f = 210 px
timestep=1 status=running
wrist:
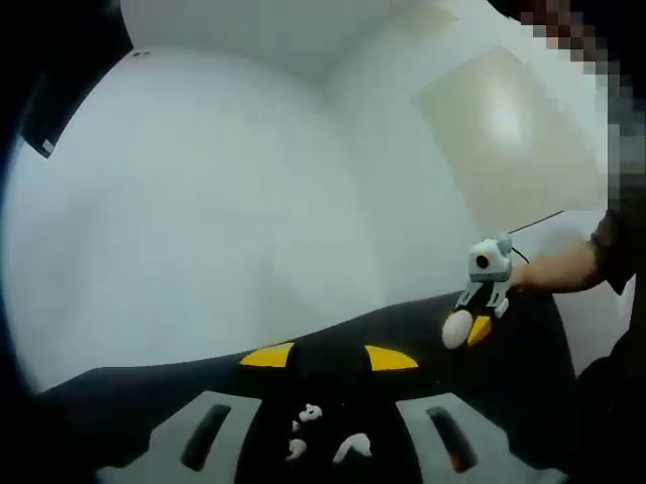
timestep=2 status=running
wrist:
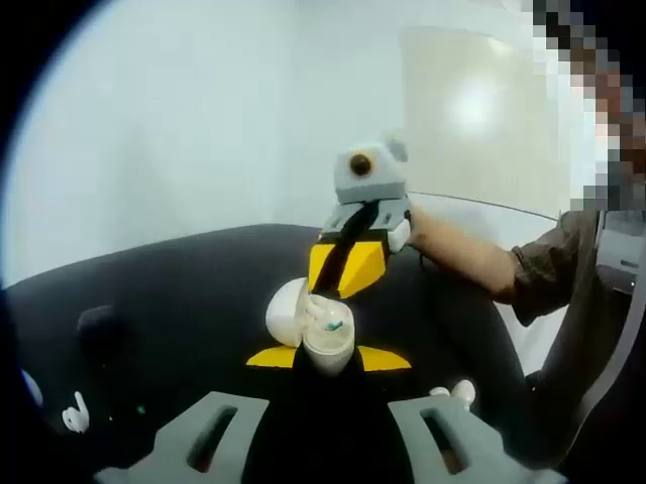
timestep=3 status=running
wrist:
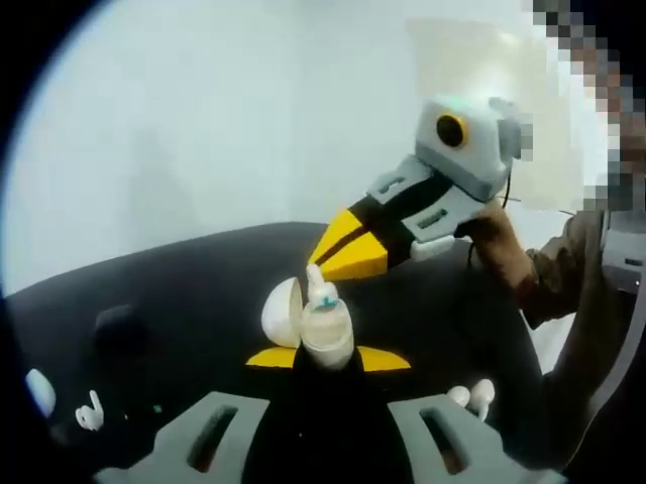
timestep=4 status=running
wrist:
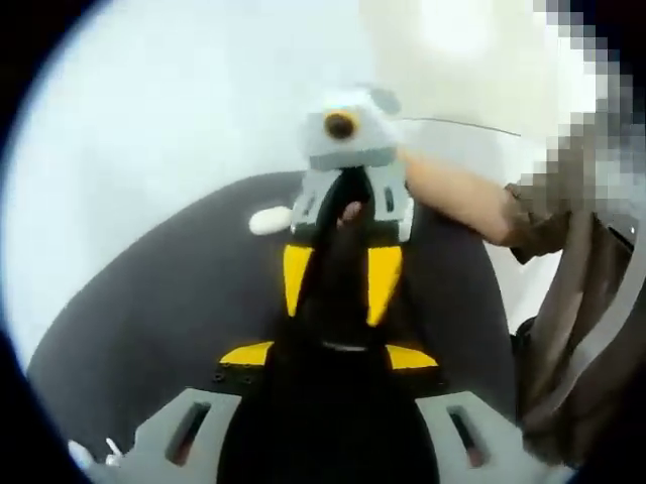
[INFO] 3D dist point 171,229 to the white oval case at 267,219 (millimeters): 291
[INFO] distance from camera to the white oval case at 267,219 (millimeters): 277
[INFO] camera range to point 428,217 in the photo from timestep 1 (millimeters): 806
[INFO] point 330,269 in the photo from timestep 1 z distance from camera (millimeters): 840
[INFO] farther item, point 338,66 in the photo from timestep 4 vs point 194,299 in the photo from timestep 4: point 338,66 in the photo from timestep 4
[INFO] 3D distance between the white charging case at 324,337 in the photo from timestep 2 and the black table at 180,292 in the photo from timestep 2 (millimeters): 194
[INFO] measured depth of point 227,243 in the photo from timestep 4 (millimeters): 279
